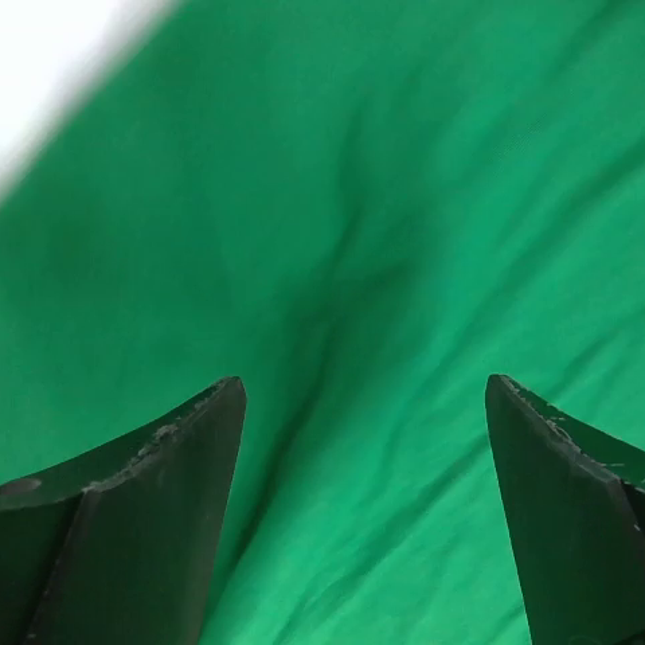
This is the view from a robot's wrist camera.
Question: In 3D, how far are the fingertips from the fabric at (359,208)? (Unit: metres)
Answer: It's 0.068 m.

